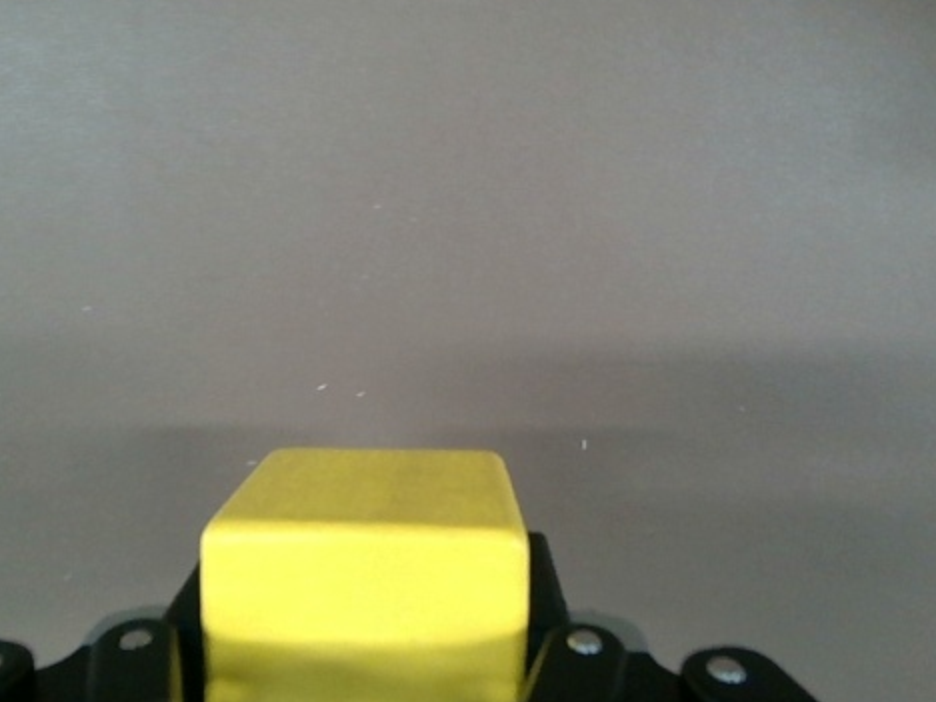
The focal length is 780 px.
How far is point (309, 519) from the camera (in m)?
0.120
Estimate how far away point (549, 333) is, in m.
0.260
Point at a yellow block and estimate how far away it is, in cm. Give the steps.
Position in the image: (367, 571)
Opposite edges: (203, 609), (527, 609)
Span in pixels = 527 - 203 = 324 px
Real span ~ 5.0 cm
Distance from the camera = focal length * real span / span in pixels = 780 * 5.0 / 324 = 12.0 cm
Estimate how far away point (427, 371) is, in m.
0.261
